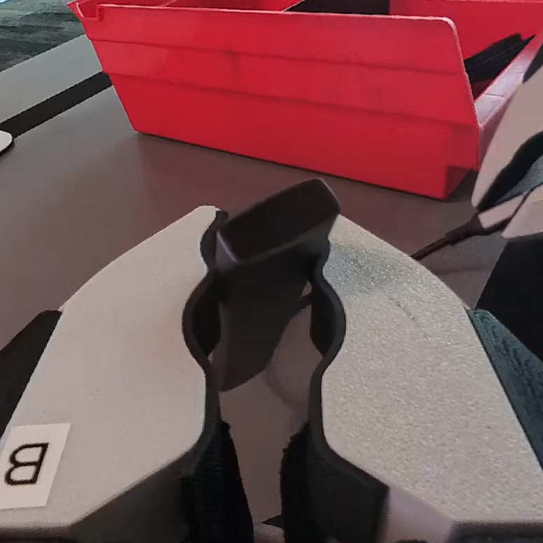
**Question:** Between pixel x=142, y=22 and pixel x=196, y=213, what's closest to the camera? Format: JSON
**Answer:** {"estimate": "pixel x=196, y=213"}

**Question:** How far away does pixel x=460, y=375 sit from the point where this was shot? Measure in inches. Format: JSON
**Answer:** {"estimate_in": 3.2}

**Question:** I'm checking: pixel x=508, y=444 further than 5 inches from the camera? Format: JSON
**Answer:** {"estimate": false}

**Question:** Along the viewing direction, how far away is pixel x=494, y=428? Measure in inches. Format: JSON
**Answer:** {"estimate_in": 2.9}

